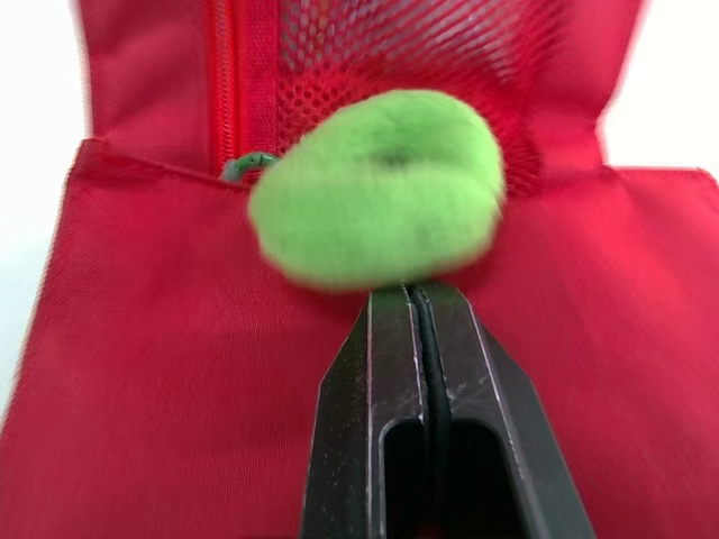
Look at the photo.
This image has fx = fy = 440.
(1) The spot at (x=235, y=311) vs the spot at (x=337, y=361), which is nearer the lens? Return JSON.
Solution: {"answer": "spot at (x=337, y=361)"}
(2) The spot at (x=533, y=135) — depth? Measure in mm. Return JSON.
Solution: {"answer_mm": 136}
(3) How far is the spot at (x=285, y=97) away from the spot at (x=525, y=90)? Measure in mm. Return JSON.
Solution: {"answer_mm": 73}
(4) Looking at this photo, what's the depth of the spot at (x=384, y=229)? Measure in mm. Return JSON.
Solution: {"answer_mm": 81}
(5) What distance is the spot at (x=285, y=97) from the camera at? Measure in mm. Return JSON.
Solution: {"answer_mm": 121}
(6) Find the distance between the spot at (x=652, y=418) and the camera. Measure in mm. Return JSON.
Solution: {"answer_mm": 80}
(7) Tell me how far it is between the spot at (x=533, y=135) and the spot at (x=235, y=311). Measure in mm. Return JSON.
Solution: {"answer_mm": 104}
